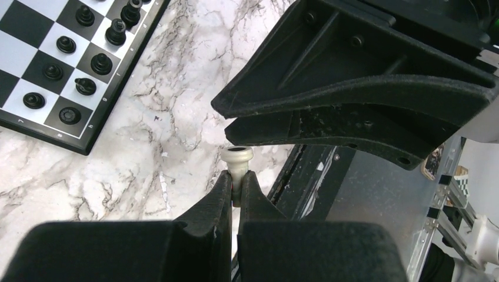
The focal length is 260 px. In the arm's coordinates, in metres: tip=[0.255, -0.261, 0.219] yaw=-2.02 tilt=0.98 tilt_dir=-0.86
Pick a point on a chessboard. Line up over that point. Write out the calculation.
Chessboard: pixel (73, 40)
Where the gripper would land: (161, 158)
Offset right in the image ≈ -0.091 m
Offset up in the image ≈ 0.123 m
Image right, in the arm's axes = (cos(yaw), sin(yaw)) = (cos(-2.02), sin(-2.02)) = (-0.434, -0.901)
Image up, in the arm's axes = (-sin(yaw), cos(yaw)) = (0.901, -0.434)
Move = offset right × image right + offset up × image up = -0.091 × (-0.434, -0.901) + 0.123 × (0.901, -0.434) = (0.150, 0.029) m
New position = tip + move = (0.255, -0.261) + (0.150, 0.029) = (0.405, -0.232) m
Distance to move = √(0.150² + 0.029²) = 0.153 m
Already lined up (within 0.02 m)? 0.153 ≥ 0.02, so no
